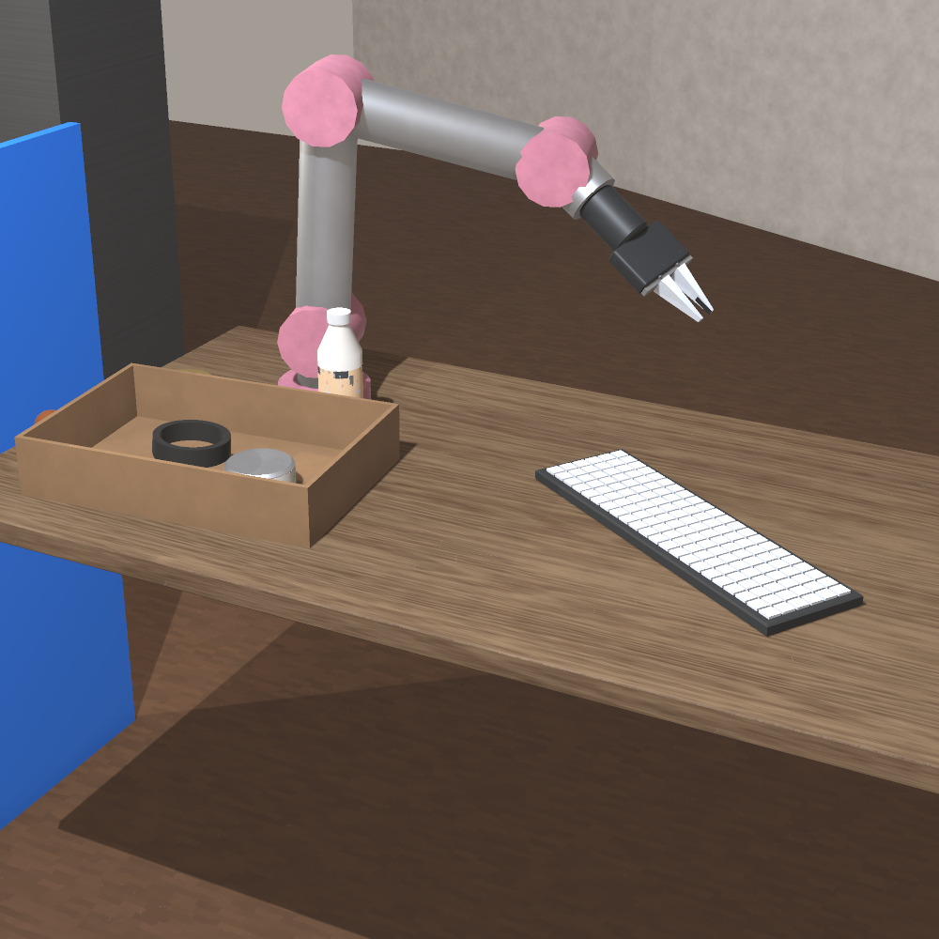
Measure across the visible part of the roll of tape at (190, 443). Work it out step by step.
True span: about 9.1 cm
Edges: (152, 443), (230, 443)
Apparent span = 230 - 152 = 78 px
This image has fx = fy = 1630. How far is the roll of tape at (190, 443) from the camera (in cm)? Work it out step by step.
Depth = focal length * true span / apparent span = 1630 * 9.1 / 78 = 190.2 cm
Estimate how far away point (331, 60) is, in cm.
202.5
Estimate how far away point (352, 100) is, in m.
1.976
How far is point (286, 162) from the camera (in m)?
6.628
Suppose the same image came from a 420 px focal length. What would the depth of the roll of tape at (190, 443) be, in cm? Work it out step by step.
Depth = focal length * true span / apparent span = 420 * 9.1 / 78 = 49.0 cm
